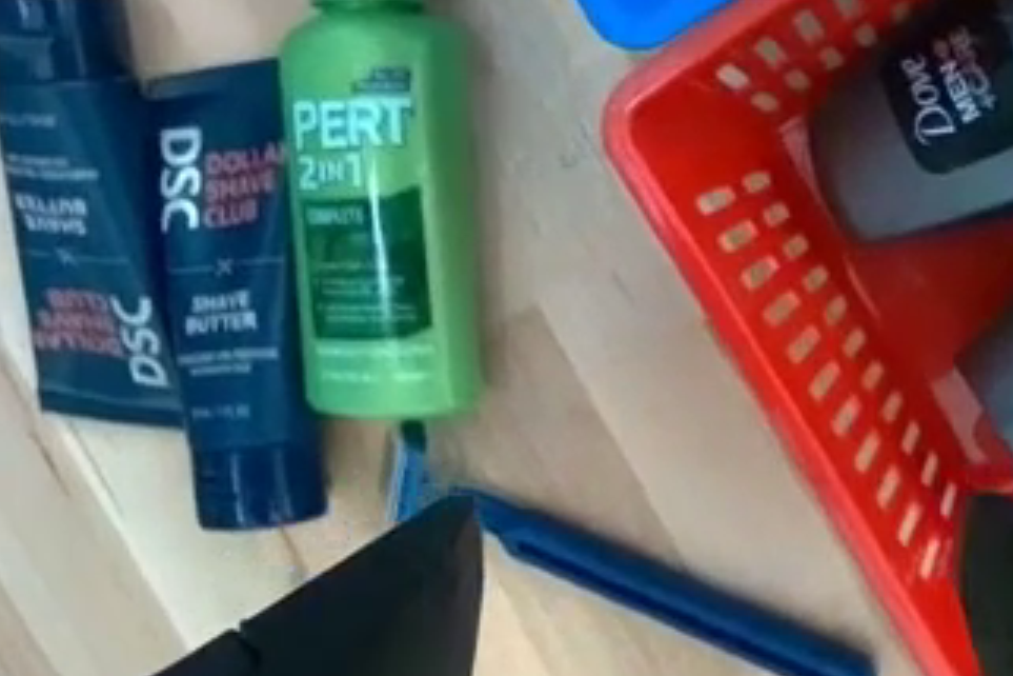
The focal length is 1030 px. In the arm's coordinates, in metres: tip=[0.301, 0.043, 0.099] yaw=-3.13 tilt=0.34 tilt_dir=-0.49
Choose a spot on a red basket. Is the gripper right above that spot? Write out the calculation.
Red basket: pixel (746, 229)
Going straight down, the gripper lands at: (810, 442)
Offset right in the picture ≈ -0.015 m
Offset up in the picture ≈ 0.030 m
Picture right, in the arm's axes = (cos(yaw), sin(yaw)) = (cos(-3.13), sin(-3.13)) = (-1.000, -0.012)
Picture up, in the arm's axes = (-sin(yaw), cos(yaw)) = (0.012, -1.000)
Move = offset right × picture right + offset up × picture up = -0.015 × (-1.000, -0.012) + 0.030 × (0.012, -1.000) = (0.015, -0.030) m
New position = tip + move = (0.301, 0.043) + (0.015, -0.030) = (0.316, 0.013) m
Distance to move = √(0.015² + (-0.030)²) = 0.034 m
Lined up (within 0.02 m)? 0.034 ≥ 0.02, so no
